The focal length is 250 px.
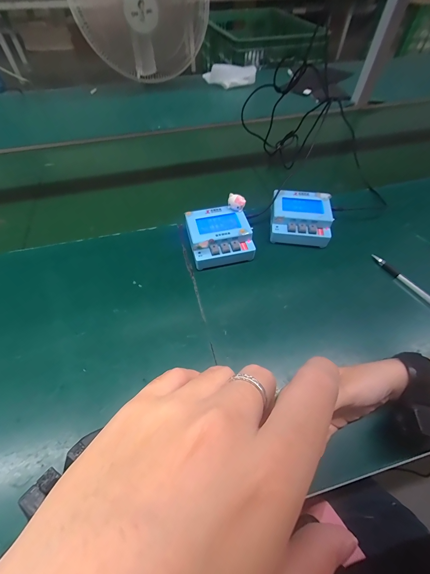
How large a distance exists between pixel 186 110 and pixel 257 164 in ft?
1.974

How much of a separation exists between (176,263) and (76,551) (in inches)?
15.38

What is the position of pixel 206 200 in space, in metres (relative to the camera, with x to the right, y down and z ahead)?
(-0.022, -0.228, 0.670)

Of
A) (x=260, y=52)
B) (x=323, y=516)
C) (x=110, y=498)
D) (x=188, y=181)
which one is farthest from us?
(x=260, y=52)

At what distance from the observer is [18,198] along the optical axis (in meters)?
0.558

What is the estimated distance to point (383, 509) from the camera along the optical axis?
13.97 inches

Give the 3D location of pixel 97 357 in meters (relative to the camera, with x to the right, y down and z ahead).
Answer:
(-0.160, 0.096, 0.344)

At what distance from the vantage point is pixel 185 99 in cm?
97.8

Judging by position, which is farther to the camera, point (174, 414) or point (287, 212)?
point (287, 212)

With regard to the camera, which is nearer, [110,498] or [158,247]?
[110,498]

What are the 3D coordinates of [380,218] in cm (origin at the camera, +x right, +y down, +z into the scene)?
(32.1, -13.3, 49.0)

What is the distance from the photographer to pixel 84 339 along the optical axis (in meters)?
0.357

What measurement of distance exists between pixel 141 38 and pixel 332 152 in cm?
73.5

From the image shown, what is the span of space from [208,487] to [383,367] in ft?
0.932

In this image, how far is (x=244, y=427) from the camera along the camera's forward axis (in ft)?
0.274

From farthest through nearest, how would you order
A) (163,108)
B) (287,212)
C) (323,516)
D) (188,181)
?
(163,108), (188,181), (287,212), (323,516)

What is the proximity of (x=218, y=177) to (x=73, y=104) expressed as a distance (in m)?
0.772

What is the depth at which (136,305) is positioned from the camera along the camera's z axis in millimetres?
389

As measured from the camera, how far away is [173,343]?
35.6 centimetres

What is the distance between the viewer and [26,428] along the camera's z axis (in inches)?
11.63

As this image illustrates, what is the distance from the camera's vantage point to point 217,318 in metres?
0.379

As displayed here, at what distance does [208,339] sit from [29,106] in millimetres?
1143

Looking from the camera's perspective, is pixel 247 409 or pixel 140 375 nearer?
pixel 247 409
